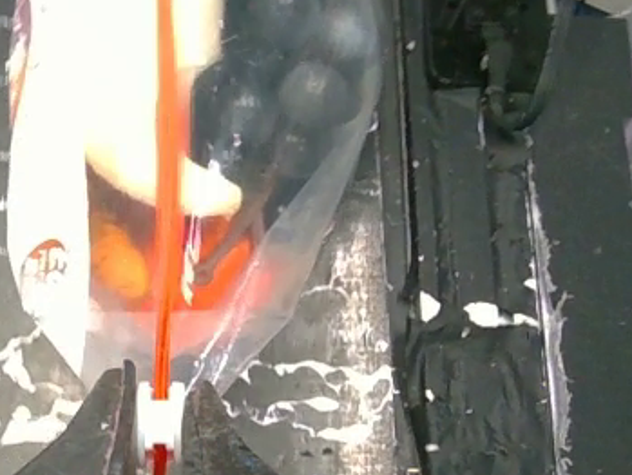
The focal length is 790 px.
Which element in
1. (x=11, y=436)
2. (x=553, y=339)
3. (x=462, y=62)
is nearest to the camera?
(x=11, y=436)

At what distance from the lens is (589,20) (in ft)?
1.616

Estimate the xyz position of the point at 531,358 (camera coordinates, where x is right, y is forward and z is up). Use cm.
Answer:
(10.6, 41.9, -6.2)

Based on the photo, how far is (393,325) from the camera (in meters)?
0.414

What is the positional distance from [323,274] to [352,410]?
0.071m

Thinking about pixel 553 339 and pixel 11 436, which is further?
pixel 553 339

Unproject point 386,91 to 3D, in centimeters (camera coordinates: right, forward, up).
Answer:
(3.7, 45.9, 8.1)

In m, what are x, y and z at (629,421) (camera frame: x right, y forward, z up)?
(0.152, 0.414, -0.092)

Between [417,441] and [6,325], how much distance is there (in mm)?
215

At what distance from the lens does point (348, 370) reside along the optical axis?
40.1cm

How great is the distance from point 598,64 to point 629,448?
0.701 feet

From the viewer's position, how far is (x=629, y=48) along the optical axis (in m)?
0.490

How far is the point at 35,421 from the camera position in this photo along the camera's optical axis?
1.199ft

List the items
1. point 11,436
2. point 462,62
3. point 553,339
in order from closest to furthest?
point 11,436 < point 553,339 < point 462,62

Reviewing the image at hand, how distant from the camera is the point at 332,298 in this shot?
0.413 meters

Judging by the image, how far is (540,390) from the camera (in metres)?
0.414

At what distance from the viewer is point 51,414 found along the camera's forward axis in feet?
1.207

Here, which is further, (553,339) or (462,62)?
(462,62)

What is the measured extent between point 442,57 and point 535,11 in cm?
6.0

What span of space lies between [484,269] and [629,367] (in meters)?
0.085

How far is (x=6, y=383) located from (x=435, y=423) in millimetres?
216

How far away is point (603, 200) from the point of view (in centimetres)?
45.4
